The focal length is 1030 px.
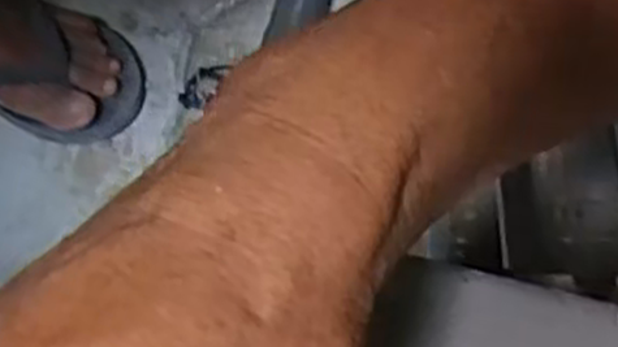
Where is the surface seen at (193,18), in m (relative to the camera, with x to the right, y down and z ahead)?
(-0.094, -0.126, 0.832)

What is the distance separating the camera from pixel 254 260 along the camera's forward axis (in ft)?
0.638

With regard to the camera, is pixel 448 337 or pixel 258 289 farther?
pixel 448 337

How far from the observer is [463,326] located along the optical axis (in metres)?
0.313

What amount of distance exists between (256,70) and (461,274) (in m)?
0.124

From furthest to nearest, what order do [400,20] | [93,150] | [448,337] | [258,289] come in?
[93,150] > [448,337] > [400,20] > [258,289]

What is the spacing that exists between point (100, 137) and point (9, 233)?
9.6 centimetres

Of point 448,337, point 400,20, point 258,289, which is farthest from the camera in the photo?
point 448,337

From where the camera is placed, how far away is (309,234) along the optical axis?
0.197m

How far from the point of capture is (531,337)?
308 millimetres

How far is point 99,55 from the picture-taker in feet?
2.605

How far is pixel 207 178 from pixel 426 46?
55mm

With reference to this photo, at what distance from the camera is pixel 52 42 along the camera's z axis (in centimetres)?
78.5

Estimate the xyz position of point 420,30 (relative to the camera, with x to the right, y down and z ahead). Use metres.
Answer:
(0.024, -0.031, 0.222)

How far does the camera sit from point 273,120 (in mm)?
213

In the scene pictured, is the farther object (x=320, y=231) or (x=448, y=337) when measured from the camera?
(x=448, y=337)

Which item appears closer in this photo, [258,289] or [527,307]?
[258,289]

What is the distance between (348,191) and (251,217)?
19 millimetres

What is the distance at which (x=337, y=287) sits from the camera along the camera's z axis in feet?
0.653

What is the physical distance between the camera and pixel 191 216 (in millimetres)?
201

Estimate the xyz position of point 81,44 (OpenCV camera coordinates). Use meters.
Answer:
(-0.176, -0.100, 0.794)

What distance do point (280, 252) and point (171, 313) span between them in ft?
0.079

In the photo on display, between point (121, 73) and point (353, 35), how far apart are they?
0.593m
